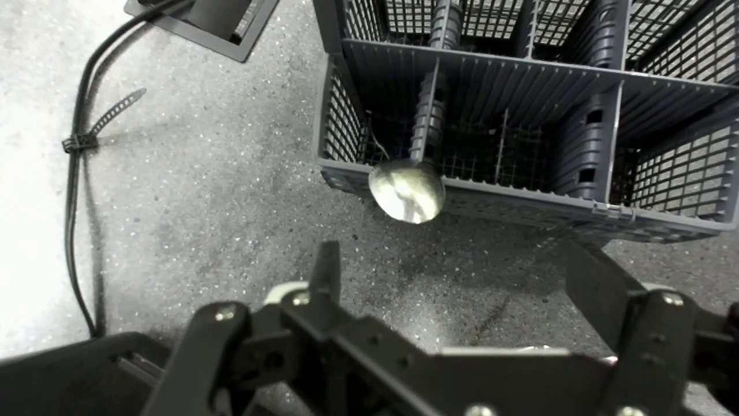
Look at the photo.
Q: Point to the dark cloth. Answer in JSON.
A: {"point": null}
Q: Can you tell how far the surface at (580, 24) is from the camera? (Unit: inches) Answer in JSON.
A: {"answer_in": 11.2}
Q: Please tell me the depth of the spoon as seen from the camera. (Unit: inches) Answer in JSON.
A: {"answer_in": 8.0}
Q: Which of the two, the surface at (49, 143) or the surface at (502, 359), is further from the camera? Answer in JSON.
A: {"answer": "surface at (49, 143)"}
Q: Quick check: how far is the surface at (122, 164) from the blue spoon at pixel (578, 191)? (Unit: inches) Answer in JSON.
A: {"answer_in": null}
